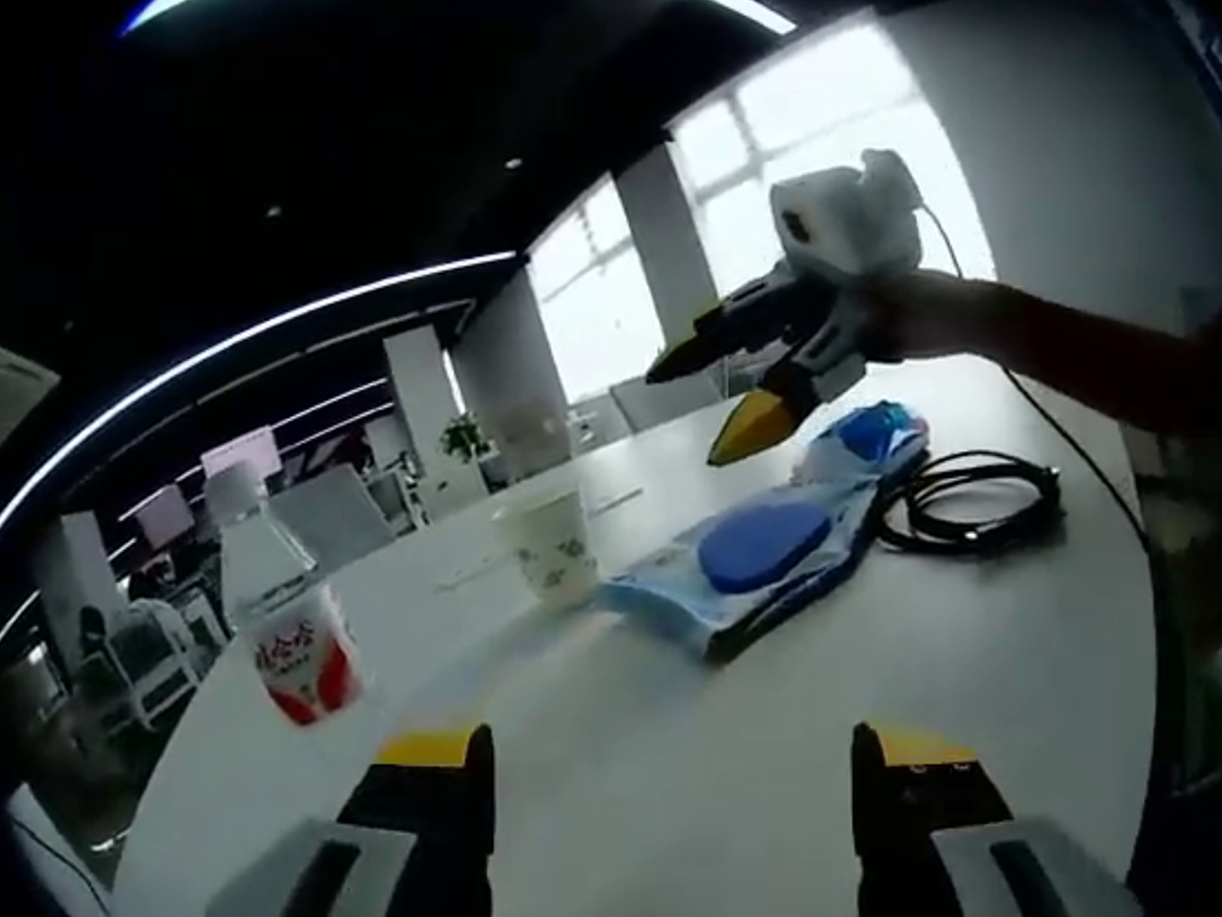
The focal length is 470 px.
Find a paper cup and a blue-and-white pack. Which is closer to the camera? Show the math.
Paper cup: pixel (543, 530), depth ≈ 31.3 cm
Blue-and-white pack: pixel (696, 603), depth ≈ 26.0 cm
Compare the depths: 26.0 < 31.3
Closer: blue-and-white pack
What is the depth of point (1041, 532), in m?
0.231
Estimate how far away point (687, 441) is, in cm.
92.6
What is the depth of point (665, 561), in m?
0.322
